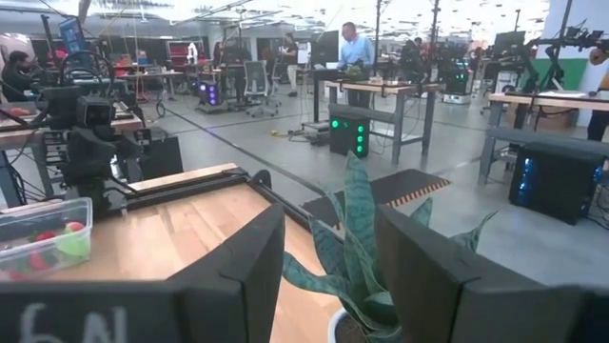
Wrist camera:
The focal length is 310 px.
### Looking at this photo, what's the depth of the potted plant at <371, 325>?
About 25.5 centimeters

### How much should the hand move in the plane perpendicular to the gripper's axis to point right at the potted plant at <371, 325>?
Right 4.5 centimeters / down 15.5 centimeters

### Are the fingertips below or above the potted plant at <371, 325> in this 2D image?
Above

